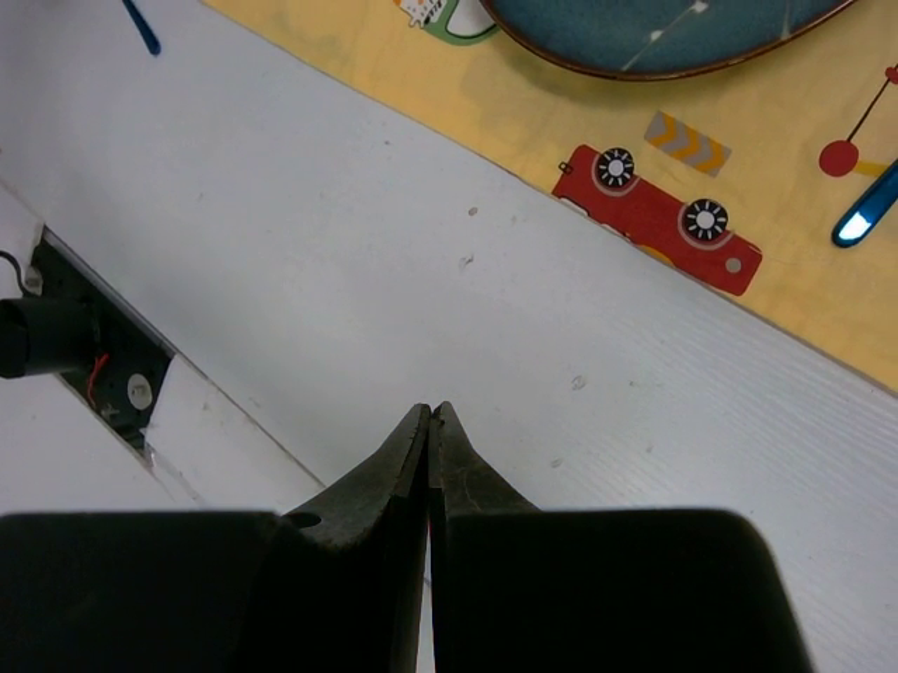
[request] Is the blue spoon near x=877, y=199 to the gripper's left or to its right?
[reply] Right
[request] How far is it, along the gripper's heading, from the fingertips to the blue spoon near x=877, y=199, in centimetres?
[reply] 10.2 centimetres
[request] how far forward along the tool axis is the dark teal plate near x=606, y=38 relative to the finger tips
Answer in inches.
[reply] 7.0 inches
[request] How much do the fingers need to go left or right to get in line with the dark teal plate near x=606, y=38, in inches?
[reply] Right by 2.9 inches
